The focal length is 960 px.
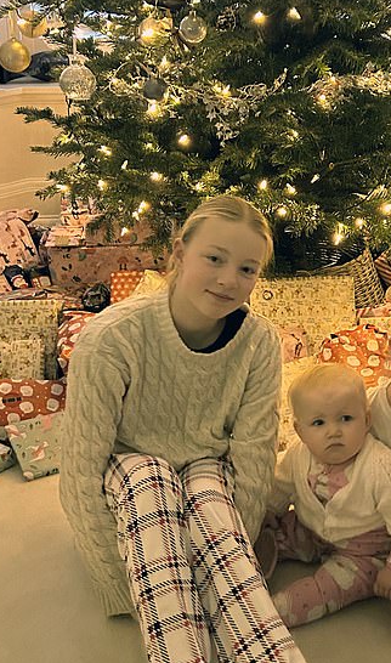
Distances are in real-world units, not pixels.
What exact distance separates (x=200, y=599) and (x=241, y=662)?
5.4 inches

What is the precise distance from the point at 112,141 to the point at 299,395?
2.83ft

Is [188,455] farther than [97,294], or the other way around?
[97,294]

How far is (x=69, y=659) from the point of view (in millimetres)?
1761

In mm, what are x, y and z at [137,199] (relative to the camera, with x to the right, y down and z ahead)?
(-140, -322, 2350)

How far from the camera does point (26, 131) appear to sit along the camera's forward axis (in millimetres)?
3640

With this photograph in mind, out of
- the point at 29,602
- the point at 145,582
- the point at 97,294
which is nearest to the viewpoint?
the point at 145,582

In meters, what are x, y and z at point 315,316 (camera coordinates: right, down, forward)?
(0.31, -0.04, 2.49)

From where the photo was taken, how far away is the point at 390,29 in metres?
2.46

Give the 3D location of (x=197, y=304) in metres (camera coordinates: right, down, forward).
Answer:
(0.00, -0.05, 1.66)

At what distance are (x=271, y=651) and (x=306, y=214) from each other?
105 centimetres

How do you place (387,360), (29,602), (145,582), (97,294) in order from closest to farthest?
(145,582)
(29,602)
(387,360)
(97,294)

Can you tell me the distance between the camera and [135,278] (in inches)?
113

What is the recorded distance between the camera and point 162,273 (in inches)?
108

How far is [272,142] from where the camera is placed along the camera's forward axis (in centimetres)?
222

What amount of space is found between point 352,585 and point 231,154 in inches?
39.0

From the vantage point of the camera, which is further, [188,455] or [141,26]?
[141,26]

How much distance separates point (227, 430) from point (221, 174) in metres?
0.76

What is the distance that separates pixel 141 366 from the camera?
172 cm

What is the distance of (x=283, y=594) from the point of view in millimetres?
1821

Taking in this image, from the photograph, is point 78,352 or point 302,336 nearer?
point 78,352

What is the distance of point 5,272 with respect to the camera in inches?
124

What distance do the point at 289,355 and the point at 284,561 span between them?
2.02 ft
